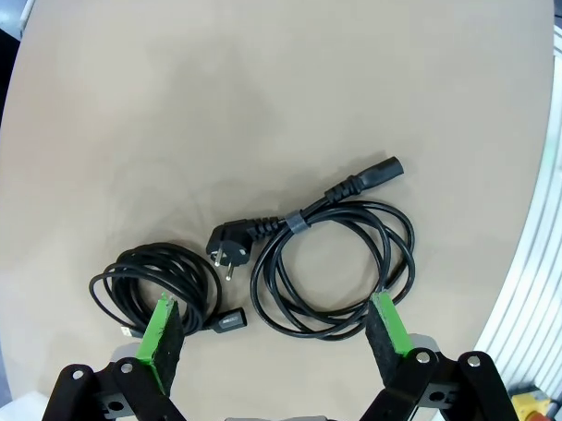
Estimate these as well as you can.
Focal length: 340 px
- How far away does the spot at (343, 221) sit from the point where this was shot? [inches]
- That's 10.8 inches.
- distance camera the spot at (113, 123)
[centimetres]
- Its depth is about 29.1 centimetres.
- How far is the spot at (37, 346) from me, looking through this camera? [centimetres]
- 34.9 centimetres from the camera.
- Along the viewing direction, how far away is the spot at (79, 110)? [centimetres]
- The depth is 29.4 centimetres.
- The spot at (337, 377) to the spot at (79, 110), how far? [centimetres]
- It comes to 37.8 centimetres.
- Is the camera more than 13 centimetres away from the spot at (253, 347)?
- yes
